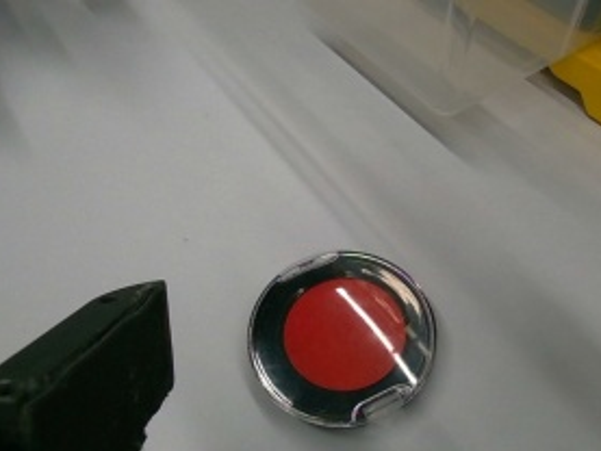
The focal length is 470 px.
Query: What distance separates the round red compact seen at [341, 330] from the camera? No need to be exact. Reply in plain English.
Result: Looking through the camera, the round red compact seen at [341, 330] is about 16 cm away.
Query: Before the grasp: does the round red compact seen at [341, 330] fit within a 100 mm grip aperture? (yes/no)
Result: Yes
